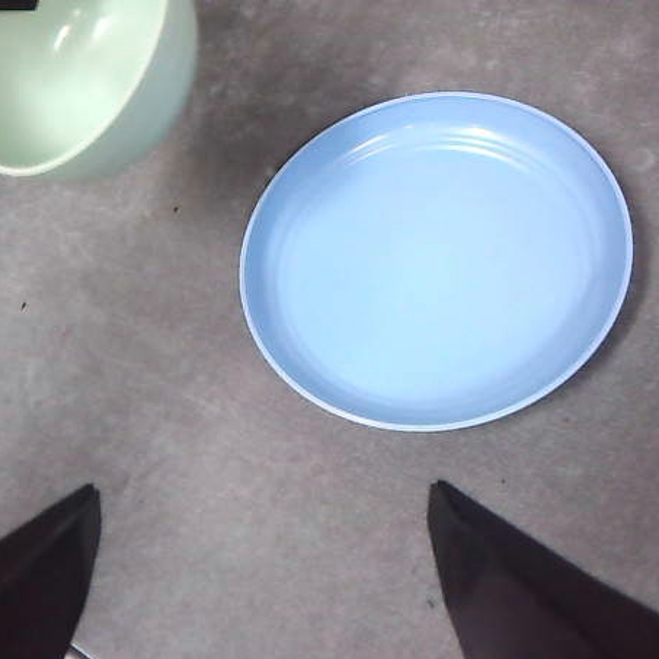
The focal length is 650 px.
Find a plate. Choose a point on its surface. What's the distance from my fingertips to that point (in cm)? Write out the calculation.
Where the fingertips would meet: pixel (268, 504), depth ~ 12.3 cm
Plate: pixel (437, 262), depth ~ 36.4 cm
Forward = object depth - fingertip depth = 36.4 - 12.3 = 24.1 cm
Right of the fingertips ~ 9.5 cm
Down from the fingertips ~ -7.6 cm
Straight-line distance = sqrt(forward**2 + right**2 + down**2) = sqrt(24.1**2 + 9.5**2 + (-7.6)**2) = 27.0 cm
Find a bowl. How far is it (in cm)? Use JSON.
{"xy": [70, 88], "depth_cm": 36.0}
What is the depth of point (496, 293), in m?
0.35
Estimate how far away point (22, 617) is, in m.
0.09
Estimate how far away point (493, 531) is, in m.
0.10
